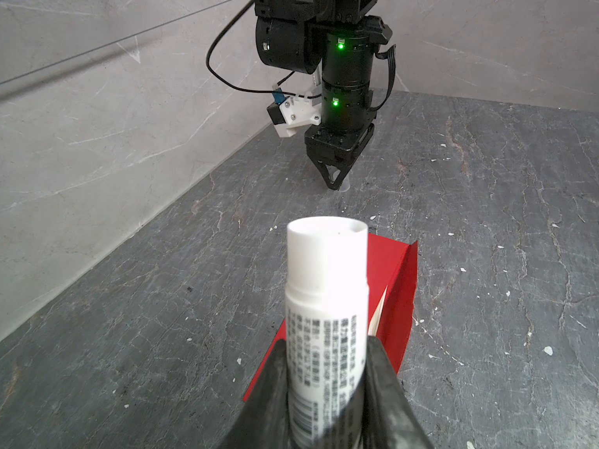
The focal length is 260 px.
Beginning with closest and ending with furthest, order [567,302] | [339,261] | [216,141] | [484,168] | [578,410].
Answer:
[339,261]
[578,410]
[567,302]
[484,168]
[216,141]

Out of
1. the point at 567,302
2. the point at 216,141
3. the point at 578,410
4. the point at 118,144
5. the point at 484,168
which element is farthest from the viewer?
the point at 216,141

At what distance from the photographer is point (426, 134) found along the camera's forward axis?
472mm

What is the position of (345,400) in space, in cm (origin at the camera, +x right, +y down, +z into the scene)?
(1.3, 4.5, 7.3)

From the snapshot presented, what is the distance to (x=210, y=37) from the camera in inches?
19.33

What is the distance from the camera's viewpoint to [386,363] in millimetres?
84

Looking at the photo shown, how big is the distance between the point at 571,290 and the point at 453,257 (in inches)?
4.52

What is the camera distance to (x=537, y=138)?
1.306 feet

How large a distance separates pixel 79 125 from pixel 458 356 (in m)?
0.543

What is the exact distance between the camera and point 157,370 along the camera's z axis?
30.9 centimetres

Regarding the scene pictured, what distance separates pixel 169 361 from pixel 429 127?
537 mm

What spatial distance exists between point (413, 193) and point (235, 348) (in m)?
0.308

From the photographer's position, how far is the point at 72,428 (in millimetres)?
294

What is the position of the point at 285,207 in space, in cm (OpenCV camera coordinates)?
(-2.1, -2.7, 42.7)

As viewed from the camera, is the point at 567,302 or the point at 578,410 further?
the point at 567,302

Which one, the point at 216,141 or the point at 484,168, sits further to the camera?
the point at 216,141

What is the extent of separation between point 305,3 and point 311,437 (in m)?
0.311

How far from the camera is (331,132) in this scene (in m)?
0.325

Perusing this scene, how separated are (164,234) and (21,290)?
7.11 inches

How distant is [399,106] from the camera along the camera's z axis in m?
0.557

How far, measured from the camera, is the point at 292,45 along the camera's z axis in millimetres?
272

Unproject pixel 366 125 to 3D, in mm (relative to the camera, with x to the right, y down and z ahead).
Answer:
(89, -121, 327)

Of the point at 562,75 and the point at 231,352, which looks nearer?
the point at 231,352
